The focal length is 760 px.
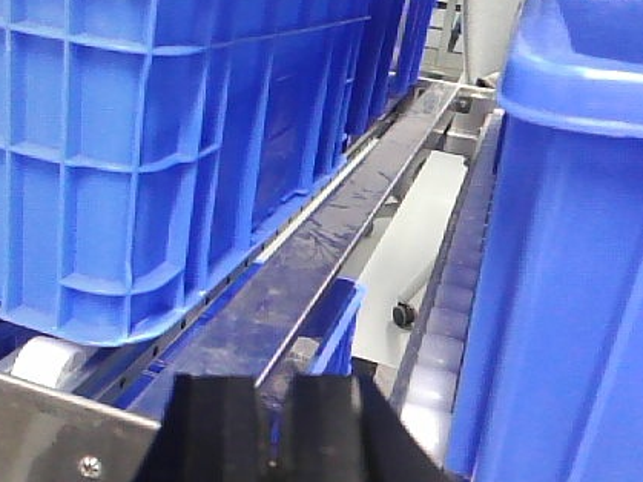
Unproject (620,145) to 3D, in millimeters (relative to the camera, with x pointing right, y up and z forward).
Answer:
(81, 26, 212)

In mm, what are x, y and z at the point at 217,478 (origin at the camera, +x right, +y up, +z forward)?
(-12, -27, 87)

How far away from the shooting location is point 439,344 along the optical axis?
0.392 meters

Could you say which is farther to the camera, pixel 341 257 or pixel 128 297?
pixel 341 257

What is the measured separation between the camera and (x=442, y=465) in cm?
30.0

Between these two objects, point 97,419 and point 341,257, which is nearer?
point 97,419

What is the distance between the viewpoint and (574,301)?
235 millimetres

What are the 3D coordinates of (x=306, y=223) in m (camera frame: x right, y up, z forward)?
(-0.010, 0.011, 0.494)

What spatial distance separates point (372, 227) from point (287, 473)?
1.482 feet

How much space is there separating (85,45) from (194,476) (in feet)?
0.737

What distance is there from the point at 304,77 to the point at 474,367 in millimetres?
279

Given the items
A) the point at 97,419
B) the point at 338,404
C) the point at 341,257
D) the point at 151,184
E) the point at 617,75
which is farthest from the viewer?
the point at 341,257

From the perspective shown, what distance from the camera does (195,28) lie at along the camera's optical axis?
0.994 ft

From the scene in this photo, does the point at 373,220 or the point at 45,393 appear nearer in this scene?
the point at 45,393

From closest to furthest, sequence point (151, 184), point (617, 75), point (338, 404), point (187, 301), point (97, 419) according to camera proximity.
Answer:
point (338, 404) → point (617, 75) → point (97, 419) → point (151, 184) → point (187, 301)

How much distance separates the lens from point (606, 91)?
19.8cm

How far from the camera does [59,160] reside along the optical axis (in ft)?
0.968

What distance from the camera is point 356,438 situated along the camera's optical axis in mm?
97

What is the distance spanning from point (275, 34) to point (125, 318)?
0.169 meters

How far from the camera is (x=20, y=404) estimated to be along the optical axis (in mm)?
281

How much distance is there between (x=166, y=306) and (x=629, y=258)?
0.207 m

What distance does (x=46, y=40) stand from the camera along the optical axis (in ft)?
0.924

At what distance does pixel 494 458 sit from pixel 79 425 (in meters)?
0.148
